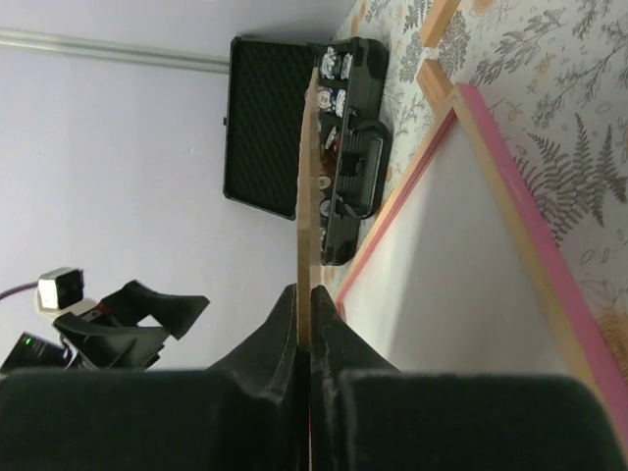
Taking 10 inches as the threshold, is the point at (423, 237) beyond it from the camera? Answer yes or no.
yes
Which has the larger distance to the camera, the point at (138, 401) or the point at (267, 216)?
the point at (267, 216)
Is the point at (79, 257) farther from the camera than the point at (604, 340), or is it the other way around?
the point at (79, 257)
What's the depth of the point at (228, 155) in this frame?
approx. 35.7 inches
